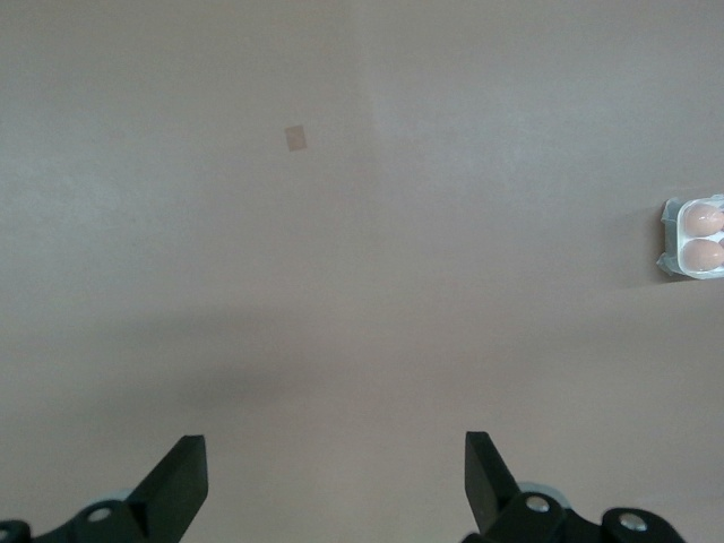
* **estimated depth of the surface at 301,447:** 613mm
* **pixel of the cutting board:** Not in frame
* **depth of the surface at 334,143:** 558mm
